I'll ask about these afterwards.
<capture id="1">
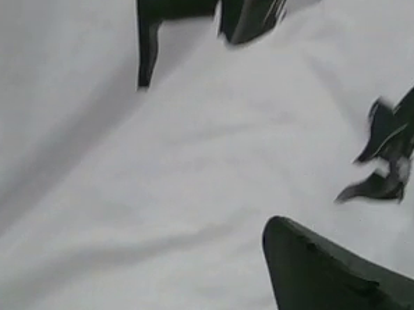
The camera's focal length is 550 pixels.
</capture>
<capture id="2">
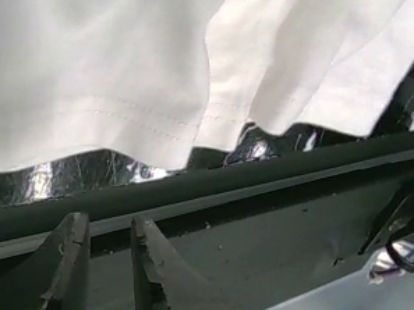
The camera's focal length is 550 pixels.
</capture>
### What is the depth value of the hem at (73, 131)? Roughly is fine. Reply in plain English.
The estimated depth of the hem at (73, 131) from the camera is 0.18 meters.

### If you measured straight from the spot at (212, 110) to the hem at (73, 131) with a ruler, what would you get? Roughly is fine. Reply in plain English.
A straight line from the spot at (212, 110) to the hem at (73, 131) would be 0.06 meters long.

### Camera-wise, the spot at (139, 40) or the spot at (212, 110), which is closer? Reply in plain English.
For the spot at (139, 40) versus the spot at (212, 110), closer to the camera is the spot at (139, 40).

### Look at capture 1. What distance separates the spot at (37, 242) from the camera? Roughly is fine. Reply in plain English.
The spot at (37, 242) lies at roughly 0.30 meters from the camera.

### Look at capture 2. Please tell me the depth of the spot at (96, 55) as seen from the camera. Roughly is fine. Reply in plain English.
The depth of the spot at (96, 55) is 0.16 meters.

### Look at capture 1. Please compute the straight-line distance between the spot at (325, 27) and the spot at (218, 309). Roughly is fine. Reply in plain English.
Measured point to point, the spot at (325, 27) and the spot at (218, 309) are 0.20 meters apart.

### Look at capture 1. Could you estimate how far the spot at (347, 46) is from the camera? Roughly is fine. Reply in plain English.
From where the picture was taken, the spot at (347, 46) is about 0.37 meters away.

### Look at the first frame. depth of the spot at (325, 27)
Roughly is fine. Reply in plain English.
From the lens, the spot at (325, 27) is about 0.36 meters away.

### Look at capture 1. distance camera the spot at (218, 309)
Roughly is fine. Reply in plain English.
Along the camera's viewing axis, the spot at (218, 309) is 0.37 meters out.

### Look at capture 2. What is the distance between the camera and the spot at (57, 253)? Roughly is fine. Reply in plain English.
The spot at (57, 253) is at a depth of 0.11 meters.

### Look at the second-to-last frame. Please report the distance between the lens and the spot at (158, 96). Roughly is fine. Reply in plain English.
In camera coordinates, the spot at (158, 96) has a depth of 0.31 meters.

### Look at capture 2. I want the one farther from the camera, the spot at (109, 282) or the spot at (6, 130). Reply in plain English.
As for the spot at (109, 282) and the spot at (6, 130), the farther away is the spot at (109, 282).

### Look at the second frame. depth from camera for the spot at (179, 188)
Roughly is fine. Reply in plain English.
The camera sees the spot at (179, 188) at a depth of 0.26 meters.

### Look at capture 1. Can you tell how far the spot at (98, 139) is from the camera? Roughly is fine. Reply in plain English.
The spot at (98, 139) is at a depth of 0.30 meters.

